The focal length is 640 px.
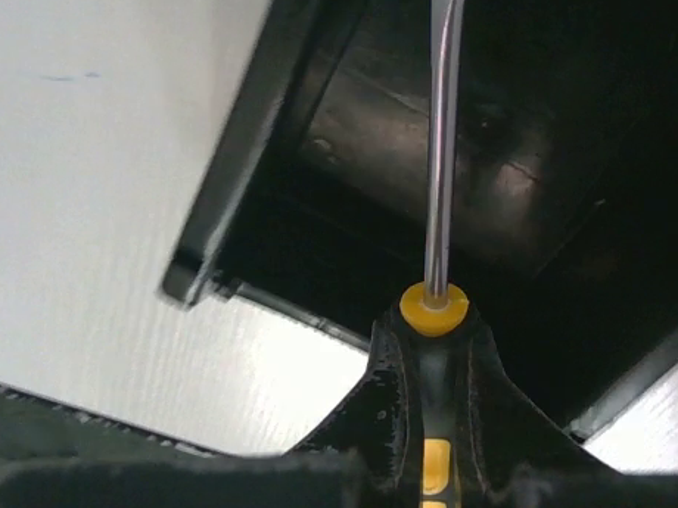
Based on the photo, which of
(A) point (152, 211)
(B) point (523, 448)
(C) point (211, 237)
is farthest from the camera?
(A) point (152, 211)

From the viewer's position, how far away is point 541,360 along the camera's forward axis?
0.631 ft

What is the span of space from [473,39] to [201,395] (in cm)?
22.5

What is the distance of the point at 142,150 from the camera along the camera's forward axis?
0.24 meters

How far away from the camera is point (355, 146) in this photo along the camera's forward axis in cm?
21.7

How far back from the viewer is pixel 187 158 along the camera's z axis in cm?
24.0

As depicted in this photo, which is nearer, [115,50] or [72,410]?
[115,50]

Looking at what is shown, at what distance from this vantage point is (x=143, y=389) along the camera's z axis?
338mm

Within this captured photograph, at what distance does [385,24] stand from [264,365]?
174 millimetres

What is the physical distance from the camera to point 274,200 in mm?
222

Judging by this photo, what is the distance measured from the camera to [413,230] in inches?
9.05

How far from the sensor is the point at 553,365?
18.3 cm

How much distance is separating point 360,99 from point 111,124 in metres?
0.09

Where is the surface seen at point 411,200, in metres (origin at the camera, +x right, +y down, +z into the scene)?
(0.026, -0.019, 0.224)

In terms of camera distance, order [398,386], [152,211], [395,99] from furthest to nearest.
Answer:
[152,211], [395,99], [398,386]

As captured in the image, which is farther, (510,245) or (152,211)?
(152,211)

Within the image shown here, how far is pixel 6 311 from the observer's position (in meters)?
0.32

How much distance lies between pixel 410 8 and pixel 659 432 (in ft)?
0.73

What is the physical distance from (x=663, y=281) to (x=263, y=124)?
0.10 meters

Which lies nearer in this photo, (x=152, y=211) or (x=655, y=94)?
(x=655, y=94)

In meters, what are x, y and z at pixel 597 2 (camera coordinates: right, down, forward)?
(0.072, -0.070, 0.167)

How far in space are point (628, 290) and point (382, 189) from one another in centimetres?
9.4

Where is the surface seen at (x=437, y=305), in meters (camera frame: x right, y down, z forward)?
(0.020, 0.010, 0.127)
